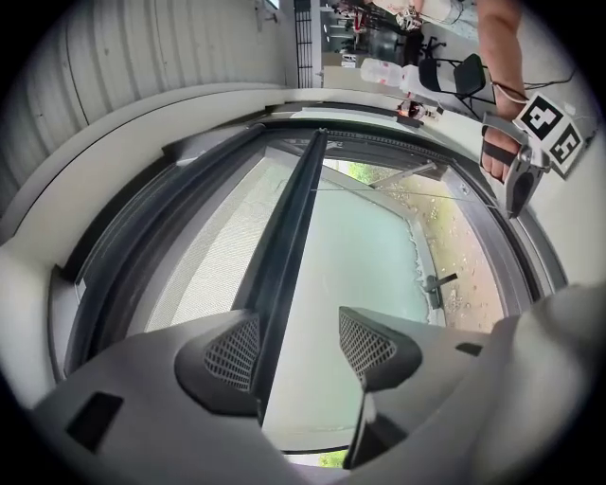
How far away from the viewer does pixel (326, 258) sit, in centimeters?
36.9 cm
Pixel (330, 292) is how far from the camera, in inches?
12.7 in
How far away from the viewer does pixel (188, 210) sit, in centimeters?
23.0 cm
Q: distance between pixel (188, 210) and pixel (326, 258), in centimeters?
32.9 cm
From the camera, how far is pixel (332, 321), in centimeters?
28.5 cm
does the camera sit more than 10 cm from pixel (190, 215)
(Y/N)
Y
